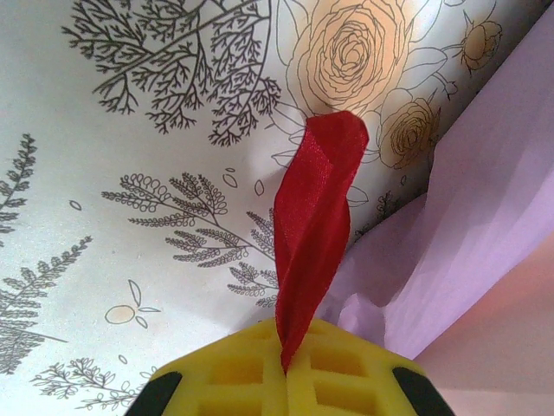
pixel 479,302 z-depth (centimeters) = 11
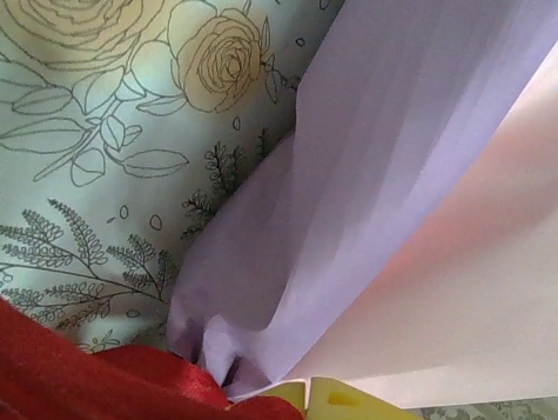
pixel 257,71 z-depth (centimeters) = 13
